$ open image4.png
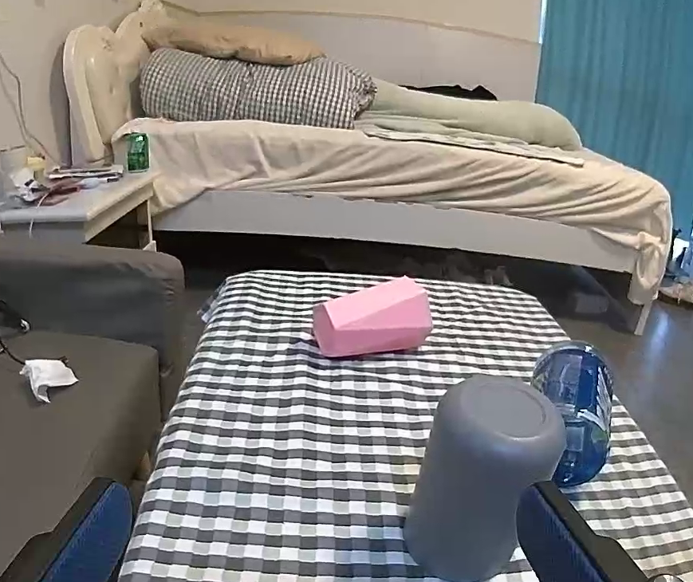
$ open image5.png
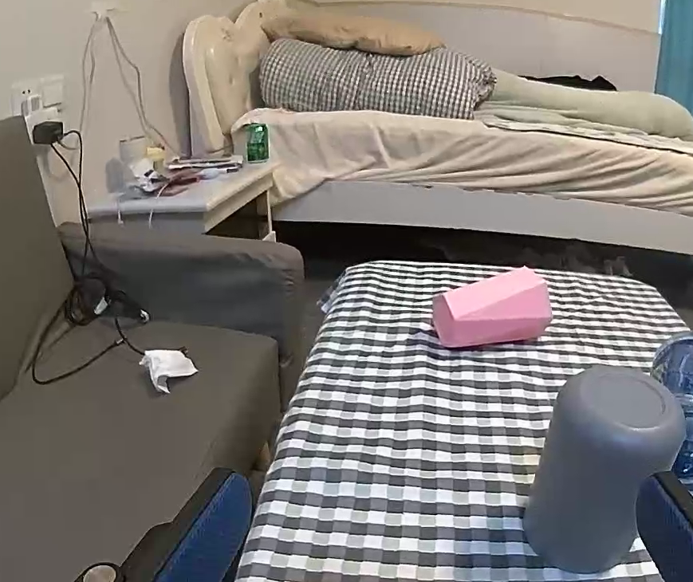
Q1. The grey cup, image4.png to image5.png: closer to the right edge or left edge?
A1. Right edge

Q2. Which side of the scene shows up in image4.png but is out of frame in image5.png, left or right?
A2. Right

